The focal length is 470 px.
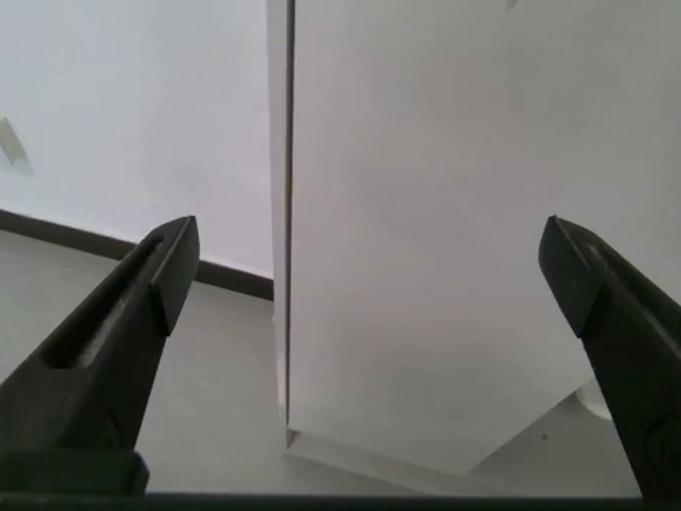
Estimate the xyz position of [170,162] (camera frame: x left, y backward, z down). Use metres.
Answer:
(0.271, -0.730, -0.148)

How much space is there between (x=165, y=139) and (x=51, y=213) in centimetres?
38.7

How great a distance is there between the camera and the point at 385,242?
31.5 centimetres

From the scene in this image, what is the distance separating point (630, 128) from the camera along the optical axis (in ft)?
0.718

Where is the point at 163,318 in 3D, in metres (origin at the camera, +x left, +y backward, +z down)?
(0.040, -0.104, 0.014)

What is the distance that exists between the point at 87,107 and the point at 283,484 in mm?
684

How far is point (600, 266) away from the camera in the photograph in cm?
10.3

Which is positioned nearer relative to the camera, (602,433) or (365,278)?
(365,278)

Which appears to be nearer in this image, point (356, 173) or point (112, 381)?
point (112, 381)

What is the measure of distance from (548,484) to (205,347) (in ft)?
2.103

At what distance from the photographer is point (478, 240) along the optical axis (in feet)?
0.971

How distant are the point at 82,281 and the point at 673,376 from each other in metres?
1.038

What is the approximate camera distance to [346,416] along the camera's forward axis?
0.591m

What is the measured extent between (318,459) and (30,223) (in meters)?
0.747

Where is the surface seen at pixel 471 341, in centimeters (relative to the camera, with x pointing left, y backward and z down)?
(-11.1, -39.0, 7.3)

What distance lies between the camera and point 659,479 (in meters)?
0.081

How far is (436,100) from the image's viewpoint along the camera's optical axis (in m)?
0.228

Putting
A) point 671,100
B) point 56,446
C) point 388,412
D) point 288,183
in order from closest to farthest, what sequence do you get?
point 56,446 → point 671,100 → point 288,183 → point 388,412

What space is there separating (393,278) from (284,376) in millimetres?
238

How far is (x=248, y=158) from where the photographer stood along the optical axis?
68.8 cm

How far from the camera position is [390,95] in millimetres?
231

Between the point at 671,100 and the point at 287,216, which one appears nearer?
the point at 671,100

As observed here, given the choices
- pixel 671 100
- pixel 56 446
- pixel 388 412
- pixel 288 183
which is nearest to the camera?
pixel 56 446
